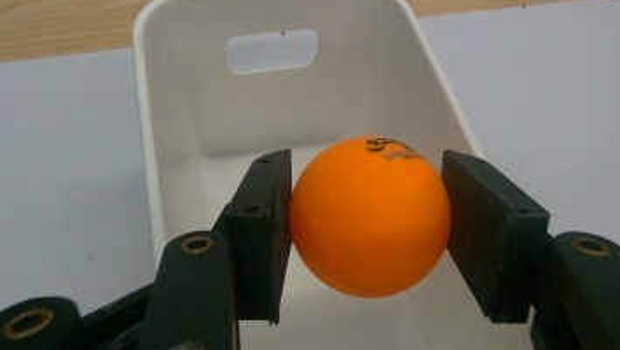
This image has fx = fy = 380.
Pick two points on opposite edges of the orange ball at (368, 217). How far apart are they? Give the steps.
Real size ≈ 3.9 cm
Endpoints: (290, 217), (449, 217)
Apparent size = 449 - 290 = 159 px
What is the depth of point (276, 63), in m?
0.25
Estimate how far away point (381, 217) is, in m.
0.08
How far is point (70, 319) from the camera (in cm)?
5.5
